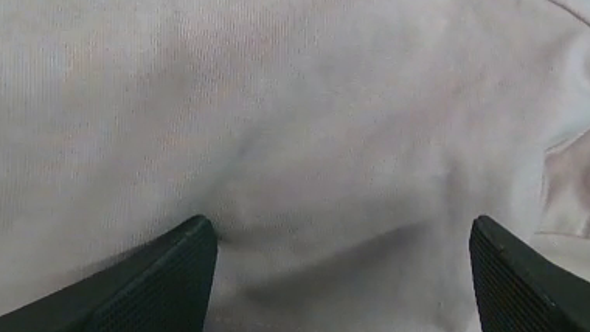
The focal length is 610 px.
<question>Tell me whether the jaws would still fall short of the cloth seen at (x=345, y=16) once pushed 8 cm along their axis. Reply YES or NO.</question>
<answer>NO.</answer>
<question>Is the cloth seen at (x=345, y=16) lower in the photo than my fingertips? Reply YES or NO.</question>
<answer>NO.</answer>
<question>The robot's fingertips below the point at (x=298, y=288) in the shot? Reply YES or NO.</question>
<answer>NO.</answer>
